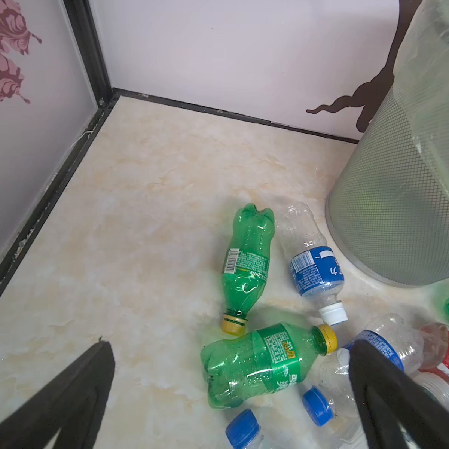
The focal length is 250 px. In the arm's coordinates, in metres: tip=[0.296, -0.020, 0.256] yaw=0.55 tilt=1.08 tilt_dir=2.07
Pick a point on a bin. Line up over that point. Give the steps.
Bin: pixel (428, 195)
Going straight down, the gripper lands at: (206, 387)
Gap right in the image ~ 0.221 m
Gap up in the image ~ 0.154 m
Image right, in the arm's axes = (cos(yaw), sin(yaw)) = (cos(0.55), sin(0.55)) = (0.853, 0.523)
Image up, in the arm's axes = (-sin(yaw), cos(yaw)) = (-0.523, 0.853)
Move = gap right * image right + gap up * image up = 0.221 * (0.853, 0.523) + 0.154 * (-0.523, 0.853) = (0.108, 0.247) m
Goal = tip + move = (0.296, -0.020) + (0.108, 0.247) = (0.404, 0.227) m
Distance to move = sqrt(0.108**2 + 0.247**2) = 0.270 m
Lined up before the move (within 0.02 m)? 0.270 >= 0.02, so no
